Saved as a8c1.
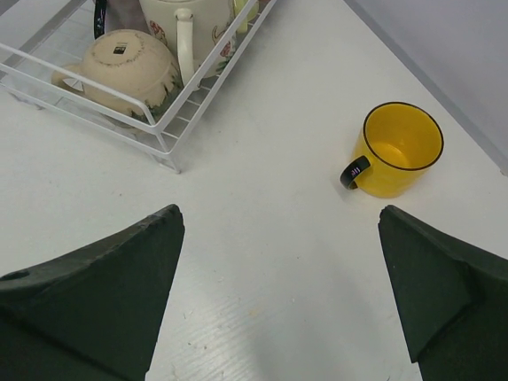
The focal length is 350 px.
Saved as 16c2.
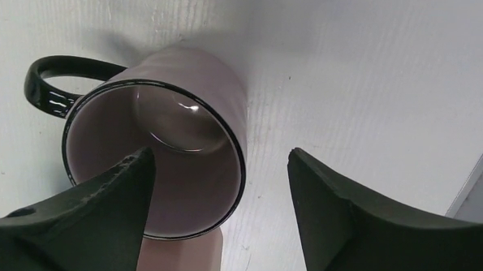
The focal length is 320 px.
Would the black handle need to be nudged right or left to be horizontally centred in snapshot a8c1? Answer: left
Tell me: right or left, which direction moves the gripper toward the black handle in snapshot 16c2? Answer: left
